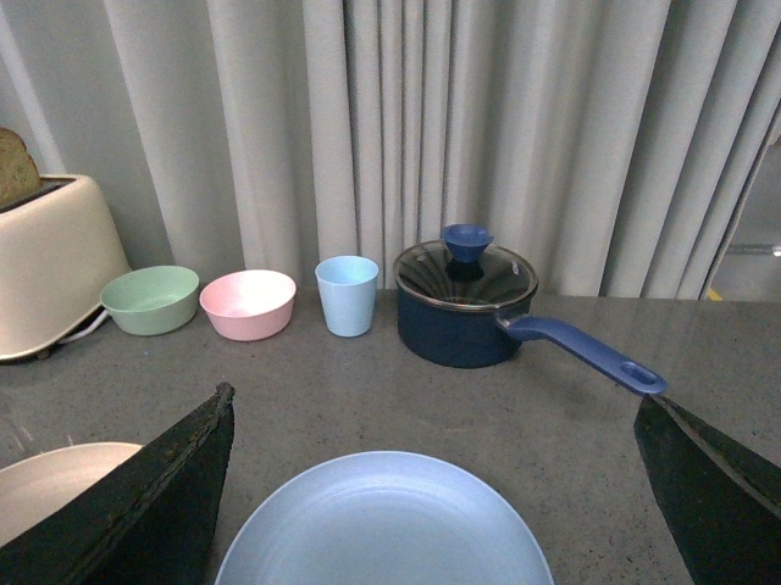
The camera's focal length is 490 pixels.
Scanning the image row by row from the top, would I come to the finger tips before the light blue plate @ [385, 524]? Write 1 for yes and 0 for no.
1

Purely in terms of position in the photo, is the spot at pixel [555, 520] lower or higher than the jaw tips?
lower

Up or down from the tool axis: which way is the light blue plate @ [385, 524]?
down

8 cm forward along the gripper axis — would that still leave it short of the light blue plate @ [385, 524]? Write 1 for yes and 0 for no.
1

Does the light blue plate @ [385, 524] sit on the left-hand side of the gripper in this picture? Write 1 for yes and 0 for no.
1

